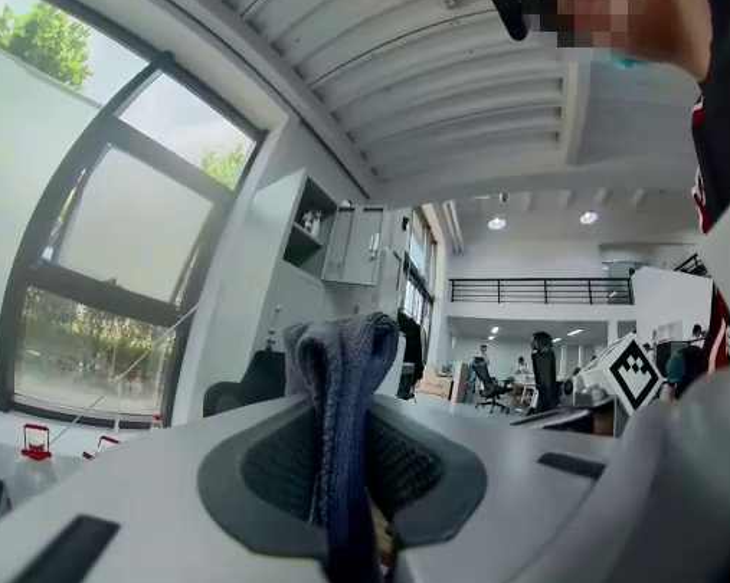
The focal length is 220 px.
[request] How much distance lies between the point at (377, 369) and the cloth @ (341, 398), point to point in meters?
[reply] About 0.02 m
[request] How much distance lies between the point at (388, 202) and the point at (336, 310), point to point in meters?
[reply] About 1.64 m
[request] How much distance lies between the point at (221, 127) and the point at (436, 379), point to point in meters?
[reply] About 5.89 m
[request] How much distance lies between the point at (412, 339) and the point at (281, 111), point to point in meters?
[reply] About 3.14 m
